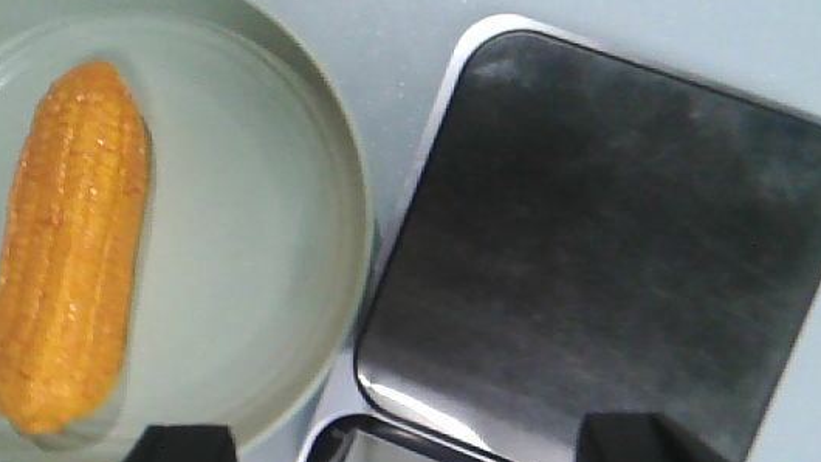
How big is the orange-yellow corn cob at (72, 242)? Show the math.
True size ~ 13.3 cm
Edges: (36, 431), (107, 62)
Size in the image = sqrt((107 - 36)**2 + (431 - 62)**2) = 376 px
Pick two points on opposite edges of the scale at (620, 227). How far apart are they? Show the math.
True size ~ 13.6 cm
Edges: (379, 263), (763, 412)
Size in the image = sqrt((763 - 379)**2 + (412 - 263)**2) = 412 px
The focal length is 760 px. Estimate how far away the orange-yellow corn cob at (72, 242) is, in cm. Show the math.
Distance from the camera = focal length * true size / size in the image = 760 * 13.3 / 376 = 26.9 cm
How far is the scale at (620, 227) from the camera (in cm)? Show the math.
Distance from the camera = focal length * true size / size in the image = 760 * 13.6 / 412 = 25.1 cm
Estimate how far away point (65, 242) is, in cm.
26.4
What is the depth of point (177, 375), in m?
0.30
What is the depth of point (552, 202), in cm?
25.6
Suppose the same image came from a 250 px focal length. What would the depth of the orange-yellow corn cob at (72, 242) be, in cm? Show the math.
Distance from the camera = focal length * true size / size in the image = 250 * 13.3 / 376 = 8.8 cm
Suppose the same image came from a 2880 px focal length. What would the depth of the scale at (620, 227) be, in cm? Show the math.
Distance from the camera = focal length * true size / size in the image = 2880 * 13.6 / 412 = 95.1 cm
